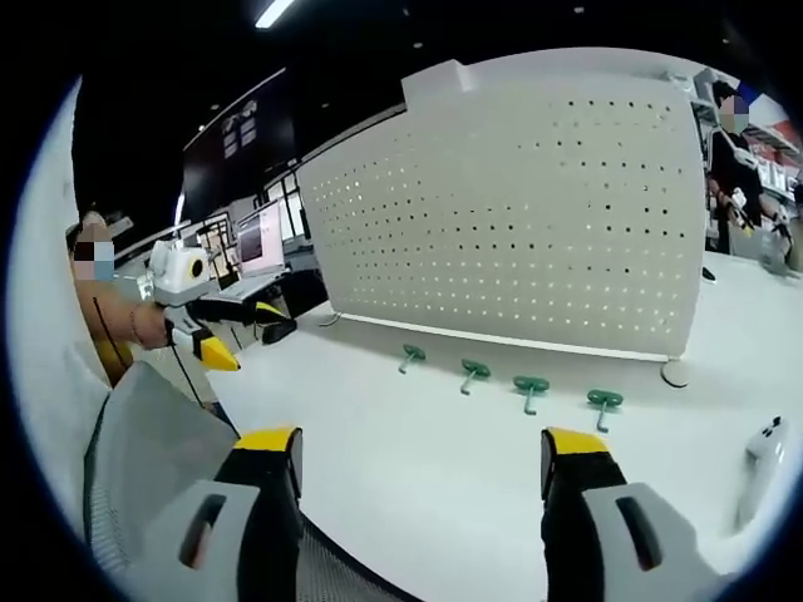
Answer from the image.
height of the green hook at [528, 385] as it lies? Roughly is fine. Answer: 17 millimetres
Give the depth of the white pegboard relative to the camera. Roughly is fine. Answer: 265 millimetres
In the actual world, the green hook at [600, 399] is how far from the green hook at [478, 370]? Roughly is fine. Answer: 164 millimetres
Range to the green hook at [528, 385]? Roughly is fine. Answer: 289 millimetres
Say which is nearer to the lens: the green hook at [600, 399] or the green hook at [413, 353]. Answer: the green hook at [600, 399]
